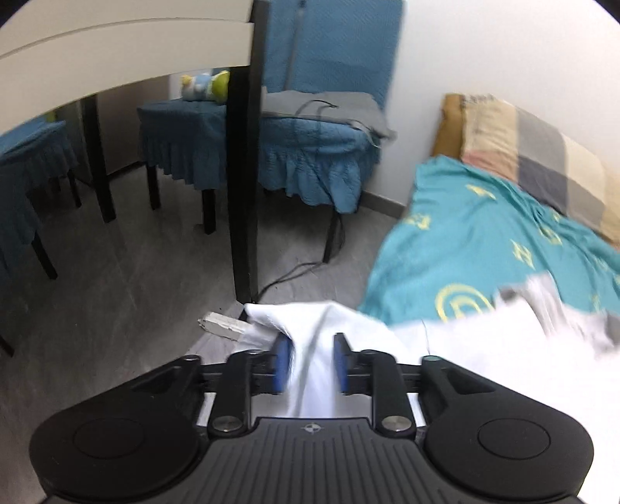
If you measured from the camera, would the spot at pixel (376, 63) or the spot at pixel (260, 208) be closer?
The spot at pixel (376, 63)
Quick one: the spot at pixel (131, 345) or the spot at pixel (404, 36), which is farther out from the camera?
The spot at pixel (404, 36)
Under 200 cm from the camera, the spot at pixel (336, 223)?
Yes
Quick one: depth of the spot at pixel (358, 71)?
82.8 cm
Depth estimate for the spot at pixel (327, 182), please.
73.3 cm
In the actual world, the spot at pixel (358, 71) is how far from the spot at pixel (327, 182)?
49.3 cm
